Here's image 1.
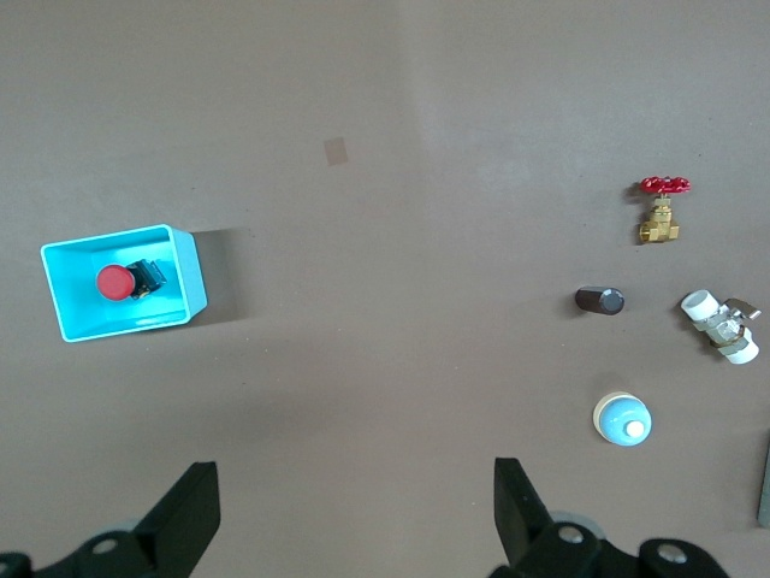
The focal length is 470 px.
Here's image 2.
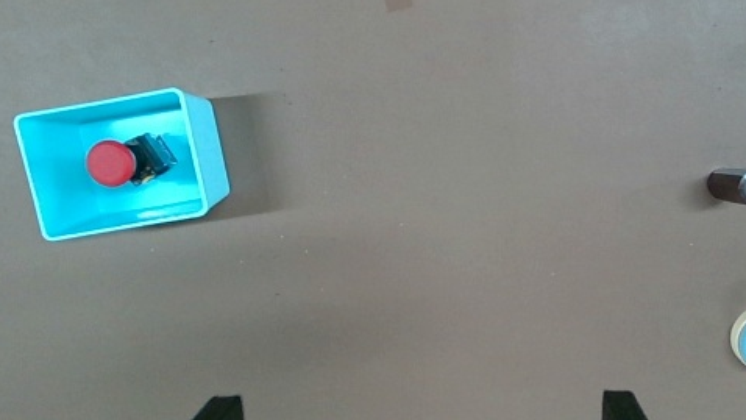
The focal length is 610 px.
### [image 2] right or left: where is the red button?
left

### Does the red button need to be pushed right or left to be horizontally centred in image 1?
right

